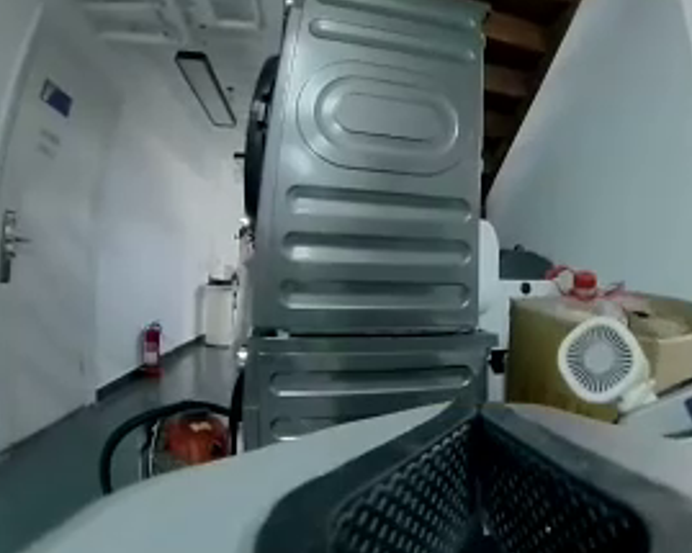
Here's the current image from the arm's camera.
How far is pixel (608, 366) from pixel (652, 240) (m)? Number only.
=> 1.232
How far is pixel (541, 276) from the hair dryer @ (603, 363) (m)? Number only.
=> 1.457
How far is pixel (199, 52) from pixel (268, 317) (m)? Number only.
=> 2.372
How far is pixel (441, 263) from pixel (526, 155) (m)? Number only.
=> 1.600
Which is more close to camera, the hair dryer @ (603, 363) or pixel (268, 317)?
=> hair dryer @ (603, 363)
